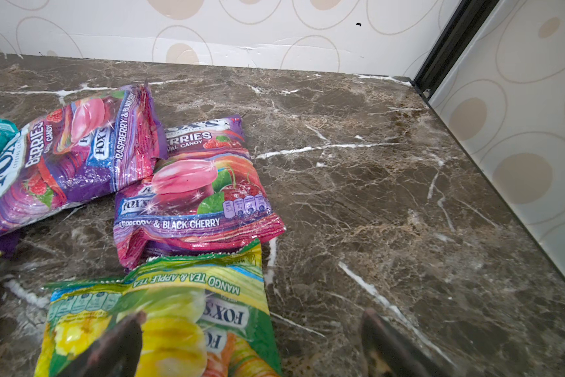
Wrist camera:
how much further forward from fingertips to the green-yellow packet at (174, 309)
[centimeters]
around 2.2 centimeters

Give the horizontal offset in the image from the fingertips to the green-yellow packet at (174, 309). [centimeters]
left 4.1 centimeters

